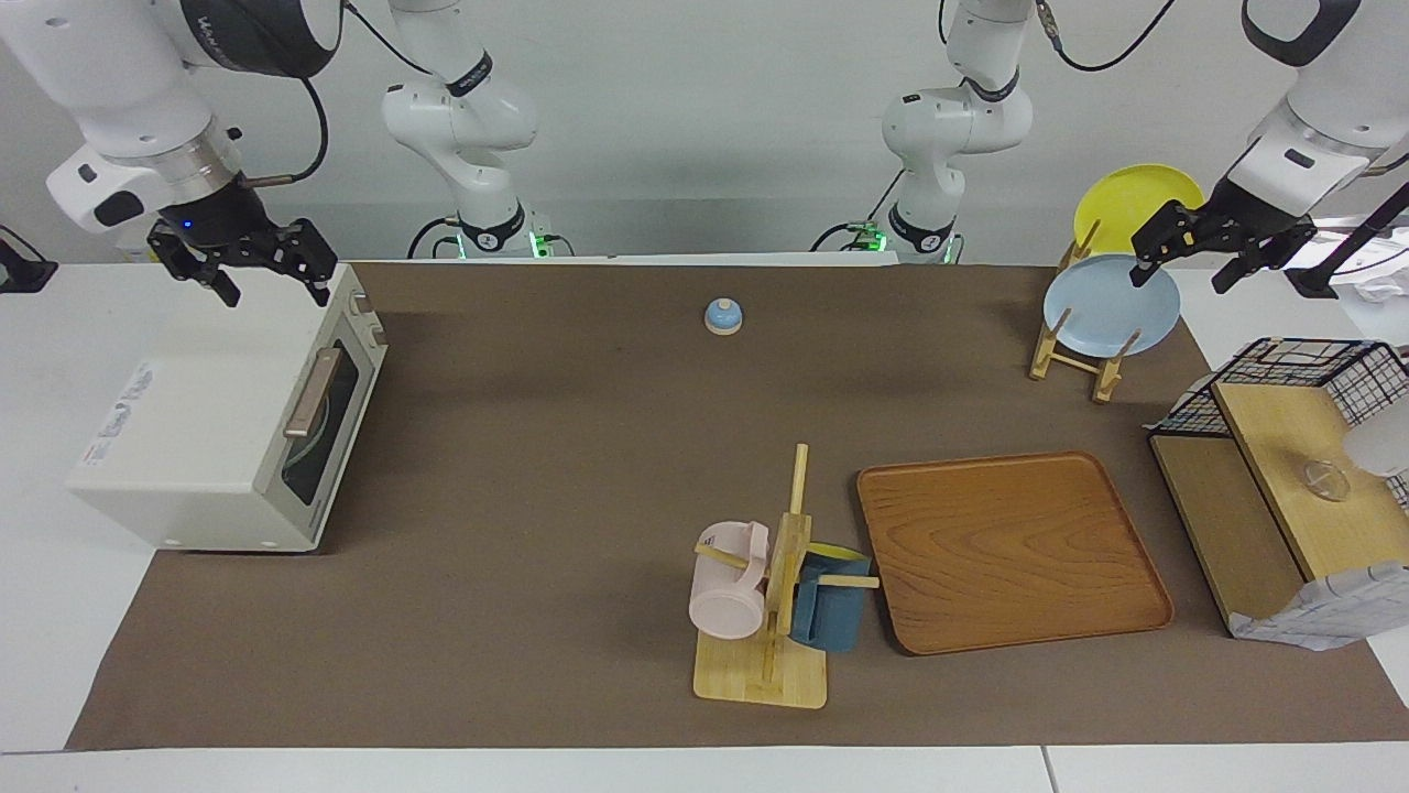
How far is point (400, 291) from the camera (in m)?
1.198
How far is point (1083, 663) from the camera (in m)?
0.845
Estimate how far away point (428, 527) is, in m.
0.939
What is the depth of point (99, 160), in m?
0.522
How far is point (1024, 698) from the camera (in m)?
0.819
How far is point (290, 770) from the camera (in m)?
0.765
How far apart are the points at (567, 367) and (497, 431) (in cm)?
15.4
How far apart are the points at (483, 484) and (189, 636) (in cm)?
39.1
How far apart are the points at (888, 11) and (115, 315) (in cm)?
160.6
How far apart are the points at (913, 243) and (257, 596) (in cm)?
120.8
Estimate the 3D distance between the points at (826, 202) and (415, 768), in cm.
164.1
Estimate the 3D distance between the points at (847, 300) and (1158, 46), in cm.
110.4
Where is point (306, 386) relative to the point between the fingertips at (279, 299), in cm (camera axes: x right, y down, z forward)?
-4.5, 9.0, 12.6
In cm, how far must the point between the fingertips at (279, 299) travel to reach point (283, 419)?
16.7
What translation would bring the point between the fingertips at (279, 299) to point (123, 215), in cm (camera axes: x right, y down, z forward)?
-0.4, -3.8, -18.6
